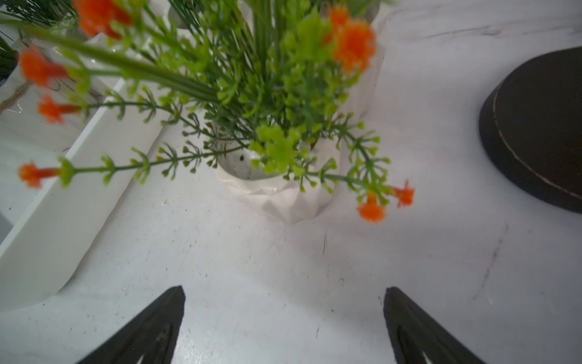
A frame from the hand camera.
the orange-flowered pot located at (283, 202) z distance from camera (meters): 0.121
farther from lens, the point at (130, 263) or the point at (405, 277): point at (130, 263)
range to the point at (82, 247) (meters): 0.200
real distance the point at (405, 277) to the orange-flowered pot located at (283, 202) (meters): 0.105
the point at (102, 141) distance to camera (meters): 0.181
the point at (478, 239) depth from viewpoint (meters): 0.143
depth to the point at (512, 26) (meters): 0.191
